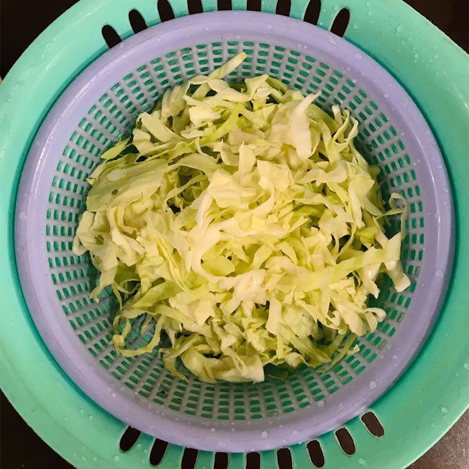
- camera-to-perforated basket wall located at (79, 277) distance: 374 millimeters
- the perforated basket wall located at (79, 277) est. width: 212 millimeters
- width of the pile of shredded vegetable: 156 millimeters
- the pile of shredded vegetable depth (from camera): 357 millimeters
